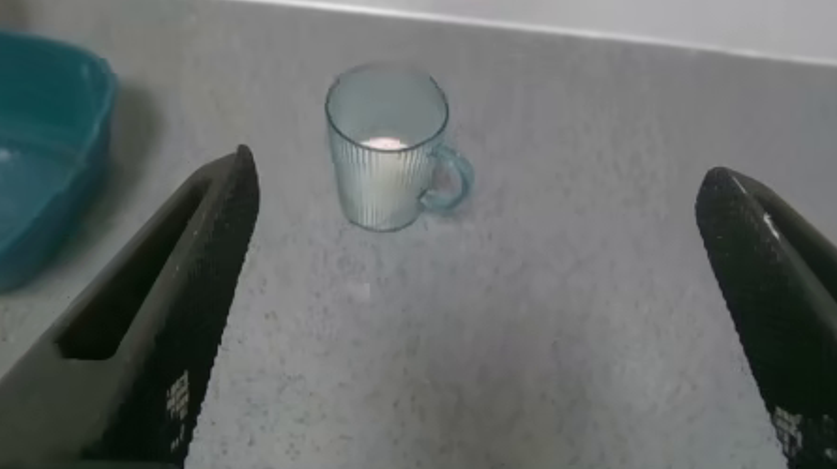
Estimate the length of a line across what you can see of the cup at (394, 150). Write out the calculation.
Real size ≈ 11.9 cm
Edge pixels: (366, 66), (416, 216)
Size in the image = √((416 - 366)² + (216 - 66)²) = 158 px
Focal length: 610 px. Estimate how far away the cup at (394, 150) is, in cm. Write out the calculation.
Distance from the camera = focal length · real size / size in the image = 610 · 11.9 / 158 = 45.9 cm
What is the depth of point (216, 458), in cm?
38.0
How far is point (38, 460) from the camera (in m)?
0.063
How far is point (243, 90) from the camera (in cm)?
56.2
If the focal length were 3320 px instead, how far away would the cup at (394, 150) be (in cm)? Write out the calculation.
Distance from the camera = focal length · real size / size in the image = 3320 · 11.9 / 158 = 250.1 cm
